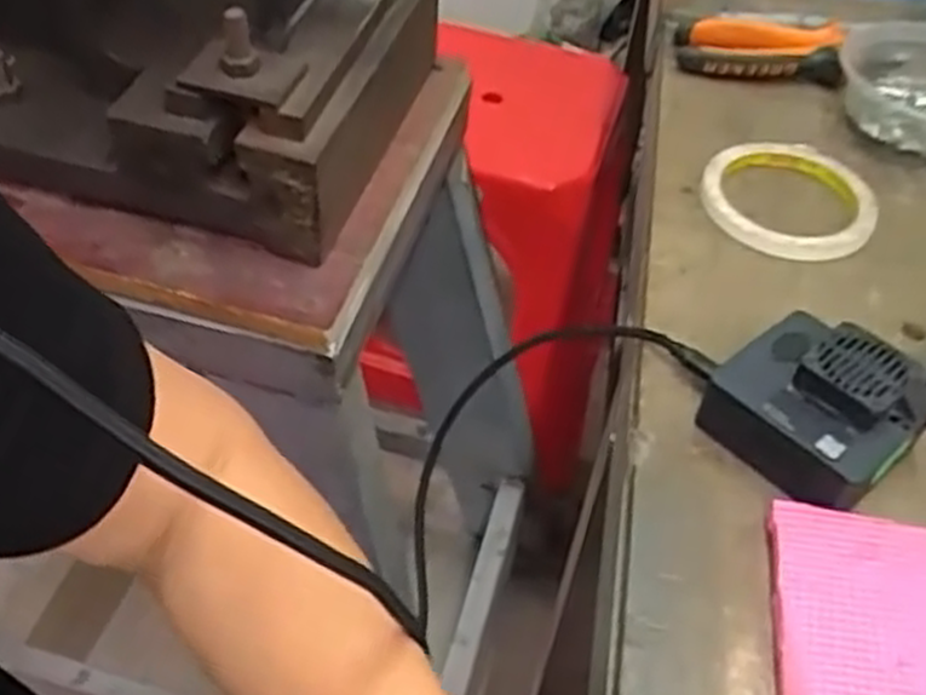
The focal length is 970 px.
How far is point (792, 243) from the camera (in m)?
0.560
